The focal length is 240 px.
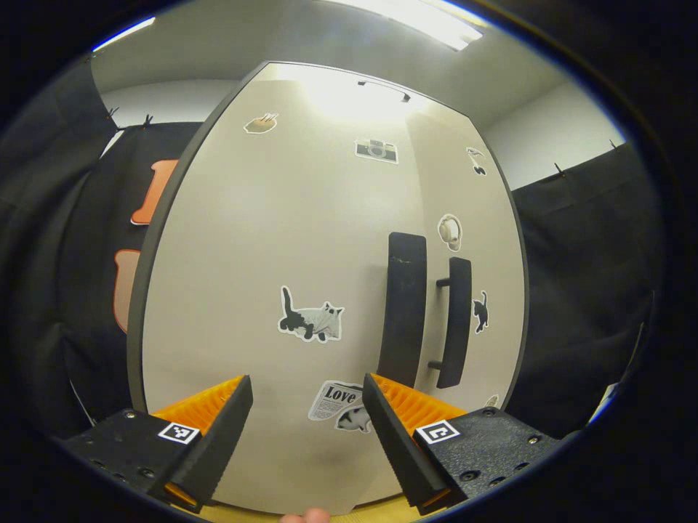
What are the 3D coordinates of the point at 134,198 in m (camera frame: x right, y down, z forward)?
(-0.705, -0.254, 0.502)

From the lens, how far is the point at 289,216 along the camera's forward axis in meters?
0.215

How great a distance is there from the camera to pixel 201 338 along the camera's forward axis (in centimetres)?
15.9

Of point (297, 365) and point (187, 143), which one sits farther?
point (187, 143)

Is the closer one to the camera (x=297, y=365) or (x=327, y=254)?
(x=297, y=365)

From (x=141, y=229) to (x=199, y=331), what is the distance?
0.635m

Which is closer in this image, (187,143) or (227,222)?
(227,222)

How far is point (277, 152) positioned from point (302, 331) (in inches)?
8.78

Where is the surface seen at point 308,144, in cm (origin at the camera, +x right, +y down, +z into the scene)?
(-4.4, -16.3, 25.0)

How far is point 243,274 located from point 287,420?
0.524ft

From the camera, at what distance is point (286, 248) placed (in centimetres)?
20.5

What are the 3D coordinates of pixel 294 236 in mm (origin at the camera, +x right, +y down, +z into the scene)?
(-50, -27, 211)

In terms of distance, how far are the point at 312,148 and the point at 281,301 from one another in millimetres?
205

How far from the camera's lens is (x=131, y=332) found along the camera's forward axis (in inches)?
5.27

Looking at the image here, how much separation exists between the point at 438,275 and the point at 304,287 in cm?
15.1

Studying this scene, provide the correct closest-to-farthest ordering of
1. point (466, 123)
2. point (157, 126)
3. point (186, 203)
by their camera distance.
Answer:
point (186, 203)
point (466, 123)
point (157, 126)

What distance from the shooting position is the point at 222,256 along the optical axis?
0.606 ft

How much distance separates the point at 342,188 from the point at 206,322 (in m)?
0.205

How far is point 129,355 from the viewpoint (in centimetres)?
12.6

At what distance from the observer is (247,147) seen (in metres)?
0.225

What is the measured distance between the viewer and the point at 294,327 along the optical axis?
187 mm

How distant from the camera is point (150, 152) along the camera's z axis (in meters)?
0.561

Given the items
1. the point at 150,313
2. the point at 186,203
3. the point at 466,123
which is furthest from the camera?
the point at 466,123
